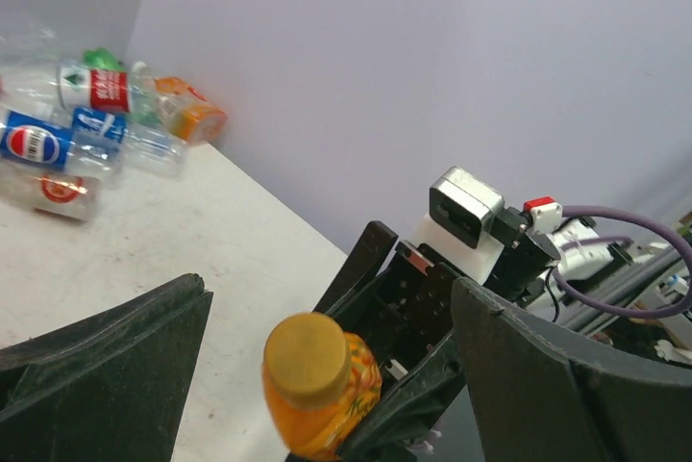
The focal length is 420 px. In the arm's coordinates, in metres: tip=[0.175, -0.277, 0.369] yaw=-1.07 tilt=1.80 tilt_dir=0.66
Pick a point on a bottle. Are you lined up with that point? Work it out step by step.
Bottle: at (318, 371)
Where the gripper would land if lowered vertically: below the picture
Error right in the picture ≈ 0.025 m
Error up in the picture ≈ 0.002 m
Picture right, in the arm's axes = (cos(yaw), sin(yaw)) = (cos(-1.07), sin(-1.07)) = (0.480, -0.877)
Picture up, in the arm's axes = (-sin(yaw), cos(yaw)) = (0.877, 0.480)
Move = error right * picture right + error up * picture up = 0.025 * (0.480, -0.877) + 0.002 * (0.877, 0.480) = (0.014, -0.021) m
New position = tip + move = (0.175, -0.277) + (0.014, -0.021) = (0.189, -0.298) m
Length of the move = sqrt(0.014^2 + (-0.021)^2) = 0.025 m
Lined up (within 0.02 m)? 0.025 >= 0.02, so no
